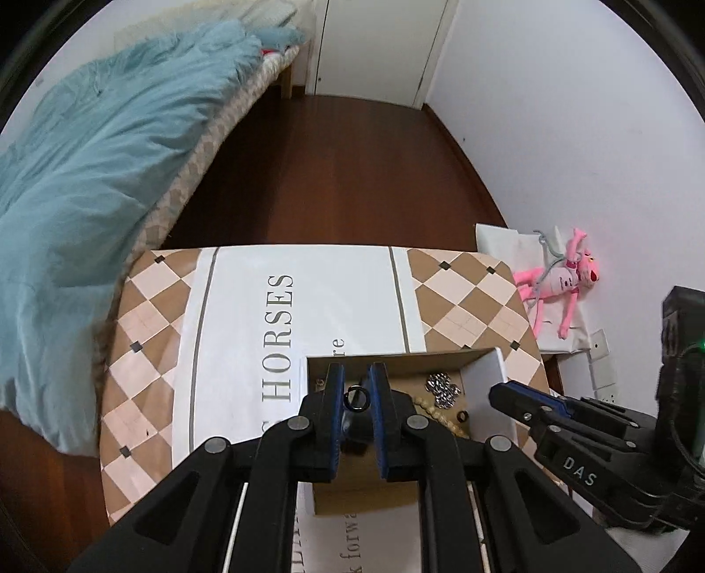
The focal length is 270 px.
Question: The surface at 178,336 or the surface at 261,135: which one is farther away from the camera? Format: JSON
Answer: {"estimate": "surface at 261,135"}

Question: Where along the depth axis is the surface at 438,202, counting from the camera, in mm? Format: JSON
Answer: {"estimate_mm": 1146}

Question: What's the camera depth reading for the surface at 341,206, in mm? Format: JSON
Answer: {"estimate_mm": 1020}

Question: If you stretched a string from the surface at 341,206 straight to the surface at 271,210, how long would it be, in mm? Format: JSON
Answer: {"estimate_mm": 275}

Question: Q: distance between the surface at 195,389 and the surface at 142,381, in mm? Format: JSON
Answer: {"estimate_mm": 69}

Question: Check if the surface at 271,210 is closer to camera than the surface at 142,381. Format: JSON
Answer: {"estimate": false}

